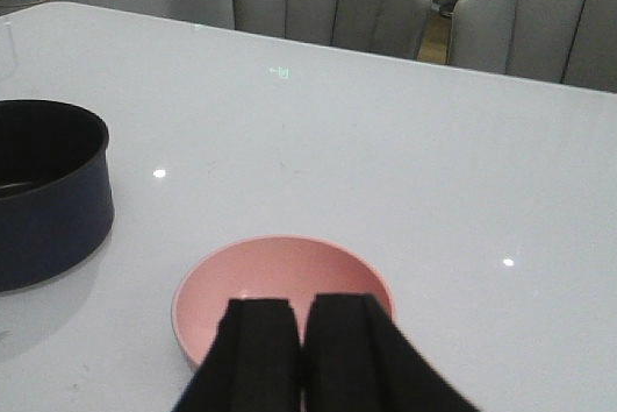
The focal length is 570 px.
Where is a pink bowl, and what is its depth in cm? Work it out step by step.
Location: (289, 267)
Endpoints: (172, 315), (367, 265)
Size in pixels = √((367 − 172)² + (315 − 265)²) = 201 px
Real size ≈ 13.3 cm
Distance from the camera = focal length × real size ÷ size in pixels = 570 × 13.3 ÷ 201 = 37.7 cm
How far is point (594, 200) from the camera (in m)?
0.562
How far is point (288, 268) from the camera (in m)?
0.404
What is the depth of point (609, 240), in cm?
50.9
